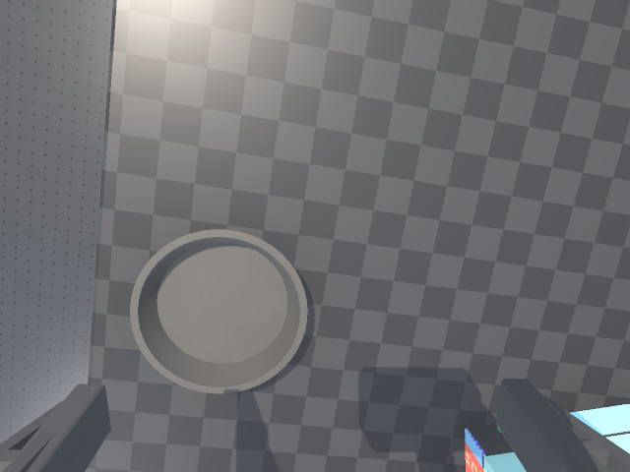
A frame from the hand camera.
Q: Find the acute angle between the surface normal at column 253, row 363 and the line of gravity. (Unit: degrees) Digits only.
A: 66
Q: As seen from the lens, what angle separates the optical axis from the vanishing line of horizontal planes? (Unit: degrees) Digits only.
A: 77
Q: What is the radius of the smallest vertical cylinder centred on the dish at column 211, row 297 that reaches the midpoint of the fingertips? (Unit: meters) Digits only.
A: 0.030
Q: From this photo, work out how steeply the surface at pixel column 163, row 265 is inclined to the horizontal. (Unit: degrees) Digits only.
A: 66
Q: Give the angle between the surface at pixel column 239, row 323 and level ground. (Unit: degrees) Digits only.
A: 0
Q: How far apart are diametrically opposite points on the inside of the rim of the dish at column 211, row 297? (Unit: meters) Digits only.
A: 0.065
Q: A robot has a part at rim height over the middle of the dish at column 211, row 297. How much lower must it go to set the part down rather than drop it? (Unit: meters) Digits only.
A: 0.012
